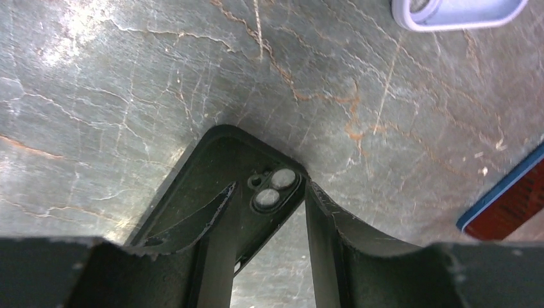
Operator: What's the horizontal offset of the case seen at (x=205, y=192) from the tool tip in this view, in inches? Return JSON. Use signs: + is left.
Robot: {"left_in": 1.6}
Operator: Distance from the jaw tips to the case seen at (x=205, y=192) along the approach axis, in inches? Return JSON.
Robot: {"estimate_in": 0.4}
